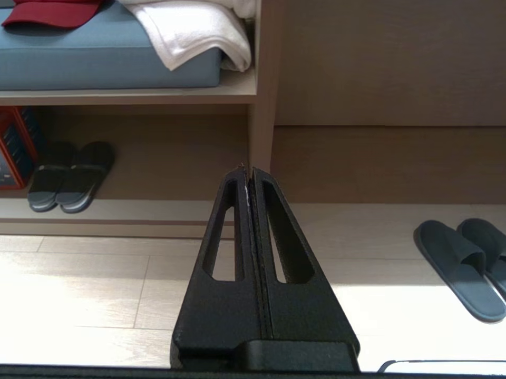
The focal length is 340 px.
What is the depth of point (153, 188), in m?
0.97
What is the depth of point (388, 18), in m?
1.01
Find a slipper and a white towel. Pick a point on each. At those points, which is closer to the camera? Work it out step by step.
Slipper: pixel (456, 258), depth ≈ 80.4 cm
White towel: pixel (192, 27), depth ≈ 59.4 cm
Compare the depths: 59.4 < 80.4
Closer to the camera: white towel
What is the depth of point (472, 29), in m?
1.02
